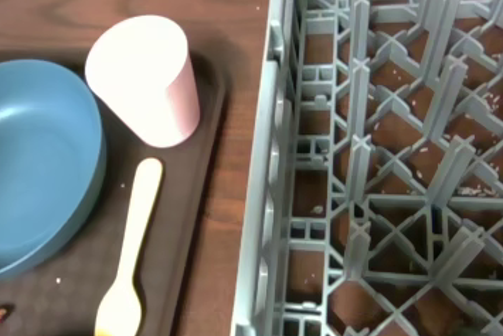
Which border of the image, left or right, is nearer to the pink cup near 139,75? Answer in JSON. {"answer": "left"}
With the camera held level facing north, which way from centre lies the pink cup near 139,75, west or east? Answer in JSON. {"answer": "west"}
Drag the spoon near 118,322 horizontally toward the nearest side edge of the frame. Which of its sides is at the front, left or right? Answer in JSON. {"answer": "left"}
